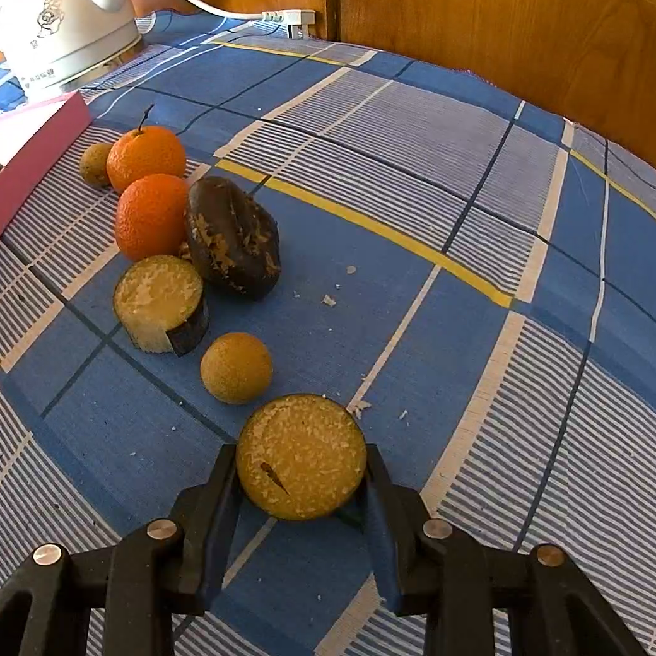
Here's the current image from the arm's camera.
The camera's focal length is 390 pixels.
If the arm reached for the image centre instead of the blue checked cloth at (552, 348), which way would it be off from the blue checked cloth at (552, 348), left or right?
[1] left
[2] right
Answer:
1
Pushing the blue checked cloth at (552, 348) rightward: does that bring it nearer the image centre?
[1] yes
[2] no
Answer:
2
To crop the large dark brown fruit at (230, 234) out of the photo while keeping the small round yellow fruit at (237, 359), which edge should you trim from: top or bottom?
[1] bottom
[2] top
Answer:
2
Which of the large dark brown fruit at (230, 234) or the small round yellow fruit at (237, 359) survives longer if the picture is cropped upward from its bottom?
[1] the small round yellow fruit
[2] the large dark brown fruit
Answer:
2
